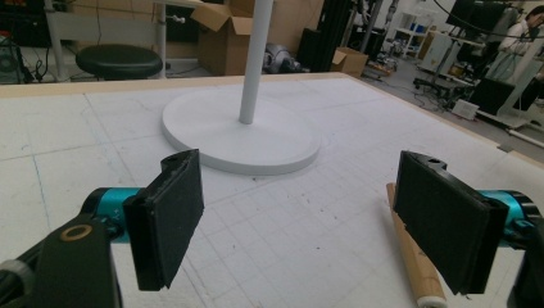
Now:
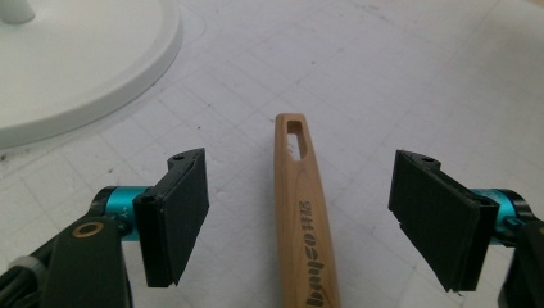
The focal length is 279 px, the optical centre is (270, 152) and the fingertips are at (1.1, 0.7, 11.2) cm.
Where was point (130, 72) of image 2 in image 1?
[305, 154]
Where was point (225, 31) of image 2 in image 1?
[340, 144]
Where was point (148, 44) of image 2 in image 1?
[308, 143]
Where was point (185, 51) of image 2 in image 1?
[323, 150]
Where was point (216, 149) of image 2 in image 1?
[351, 197]
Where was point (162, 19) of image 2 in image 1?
[312, 133]
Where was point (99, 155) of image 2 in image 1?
[295, 188]
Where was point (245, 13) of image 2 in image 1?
[349, 137]
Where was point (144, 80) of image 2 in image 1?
[309, 160]
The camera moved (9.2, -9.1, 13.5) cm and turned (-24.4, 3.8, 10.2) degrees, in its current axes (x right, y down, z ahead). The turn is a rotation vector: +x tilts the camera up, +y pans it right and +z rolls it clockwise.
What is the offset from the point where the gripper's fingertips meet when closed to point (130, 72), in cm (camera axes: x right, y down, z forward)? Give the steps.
Match in image 1: (305, 154)
Lens distortion: small
Without the rotation = (305, 154) rotated by (24.4, -3.8, -10.2) degrees = (277, 23)
Parallax in x = 277 - 130 = 147 px
Pixels from centre = 277 - 270 = 7 px
Depth = (focal length * move right - pixels from centre * move ahead) / parallax = (279 * 9.2 - 7 * 13.5) / 147 = (2566.8 - 94.5) / 147 = 2472.3 / 147 = 16.8 cm
Right of the camera = (x - centre x) * depth / focal length = (130 - 270) * 16.8 / 279 = -8.4 cm
Down from the camera = (y - centre y) * depth / focal length = (72 - 152) * 16.8 / 279 = -4.8 cm
Offset = (right, down, depth) - fingertips = (-8.4, -4.8, 16.8) - (1.1, 0.7, 11.2) = (-9.5, -5.5, 5.6) cm
Would the fingertips close on that exact spot? no
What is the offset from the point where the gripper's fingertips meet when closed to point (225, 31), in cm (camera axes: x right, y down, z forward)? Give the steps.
Match in image 1: (340, 144)
Lens distortion: small
Without the rotation = (340, 144) rotated by (24.4, -3.8, -10.2) degrees = (313, 5)
Parallax in x = 313 - 225 = 88 px
Pixels from centre = 313 - 270 = 43 px
Depth = (focal length * move right - pixels from centre * move ahead) / parallax = (279 * 9.2 - 43 * 13.5) / 88 = (2566.8 - 580.5) / 88 = 1986.3 / 88 = 22.6 cm
Right of the camera = (x - centre x) * depth / focal length = (225 - 270) * 22.6 / 279 = -3.6 cm
Down from the camera = (y - centre y) * depth / focal length = (31 - 152) * 22.6 / 279 = -9.8 cm
Offset = (right, down, depth) - fingertips = (-3.6, -9.8, 22.6) - (1.1, 0.7, 11.2) = (-4.7, -10.5, 11.4) cm
Would the fingertips close on that exact spot? no
